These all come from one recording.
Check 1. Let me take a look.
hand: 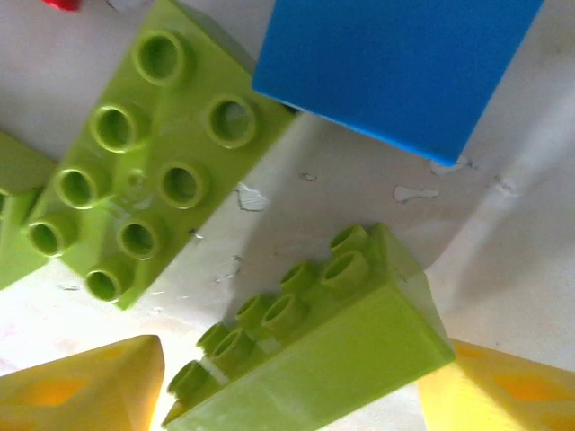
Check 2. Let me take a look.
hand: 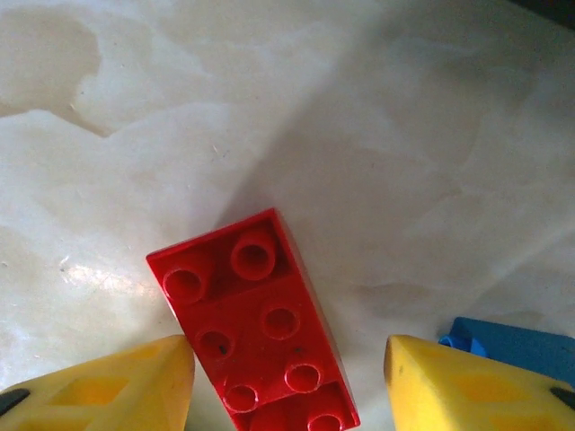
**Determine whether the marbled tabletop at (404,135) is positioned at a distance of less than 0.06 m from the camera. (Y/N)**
N

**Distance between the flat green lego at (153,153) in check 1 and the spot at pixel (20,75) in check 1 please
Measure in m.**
~0.052 m

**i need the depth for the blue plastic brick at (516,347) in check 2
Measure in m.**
~0.097 m

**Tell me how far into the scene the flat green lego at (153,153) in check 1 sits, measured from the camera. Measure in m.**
~0.070 m

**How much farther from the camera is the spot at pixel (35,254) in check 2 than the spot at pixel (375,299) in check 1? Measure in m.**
0.038 m

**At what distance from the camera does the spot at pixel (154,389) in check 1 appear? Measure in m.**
~0.089 m

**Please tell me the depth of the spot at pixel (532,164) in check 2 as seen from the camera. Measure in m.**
~0.094 m

